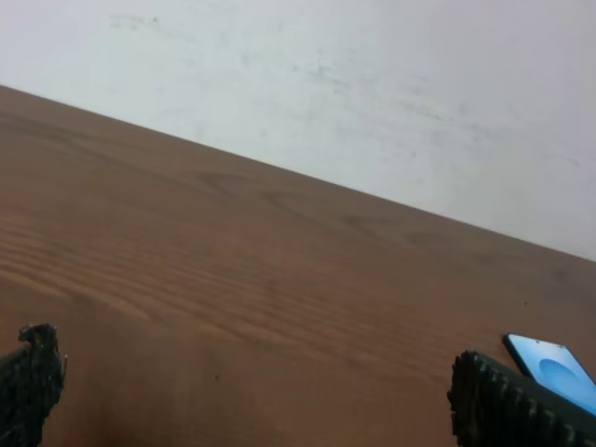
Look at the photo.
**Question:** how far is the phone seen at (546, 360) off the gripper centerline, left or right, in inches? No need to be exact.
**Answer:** 11 inches to the right

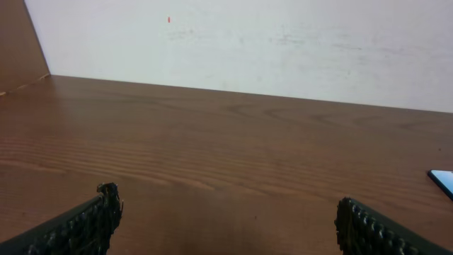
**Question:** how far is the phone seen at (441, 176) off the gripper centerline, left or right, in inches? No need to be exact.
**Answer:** 13 inches to the right

